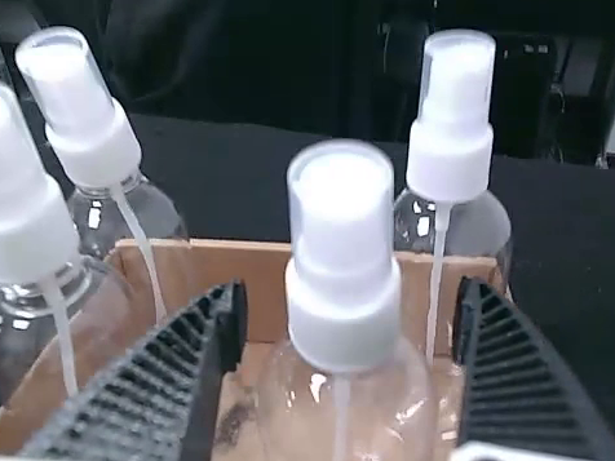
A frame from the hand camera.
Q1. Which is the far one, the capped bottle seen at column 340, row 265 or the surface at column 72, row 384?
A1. the surface at column 72, row 384

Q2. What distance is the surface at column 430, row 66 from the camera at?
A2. 150 millimeters

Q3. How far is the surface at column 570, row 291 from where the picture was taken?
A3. 276 millimeters

